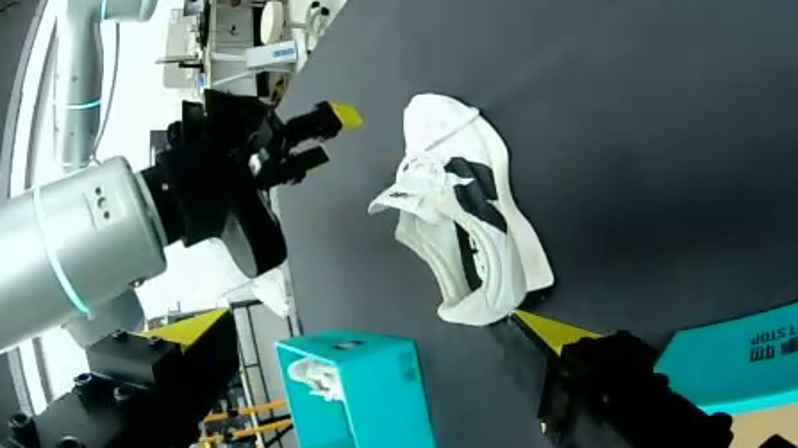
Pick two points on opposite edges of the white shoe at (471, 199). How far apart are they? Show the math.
Physical size ~ 13.8 cm
Edges: (404, 244), (508, 175)
Size in the image = sqrt((508 - 404)**2 + (244 - 175)**2) = 125 px
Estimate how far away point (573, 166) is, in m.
0.335
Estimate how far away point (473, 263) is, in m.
0.407
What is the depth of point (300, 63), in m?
3.057
